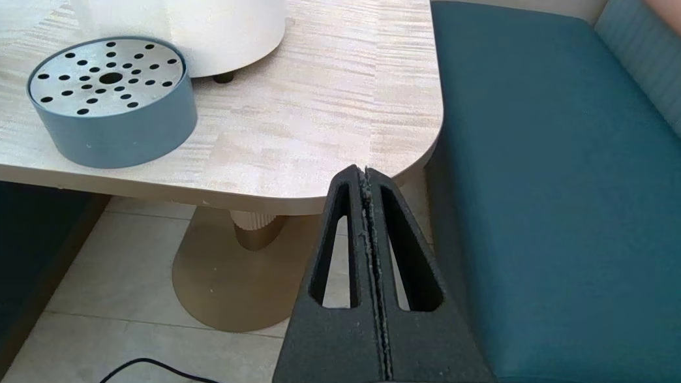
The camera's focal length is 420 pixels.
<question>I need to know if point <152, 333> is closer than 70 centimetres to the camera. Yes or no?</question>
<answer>No.</answer>
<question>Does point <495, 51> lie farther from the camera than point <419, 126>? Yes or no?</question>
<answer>Yes.</answer>
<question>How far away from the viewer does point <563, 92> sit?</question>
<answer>Approx. 101.8 centimetres.</answer>
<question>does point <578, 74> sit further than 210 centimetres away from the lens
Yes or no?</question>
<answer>No.</answer>
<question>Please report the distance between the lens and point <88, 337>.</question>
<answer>Approx. 95.3 centimetres.</answer>
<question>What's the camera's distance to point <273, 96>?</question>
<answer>Approx. 40.8 centimetres.</answer>
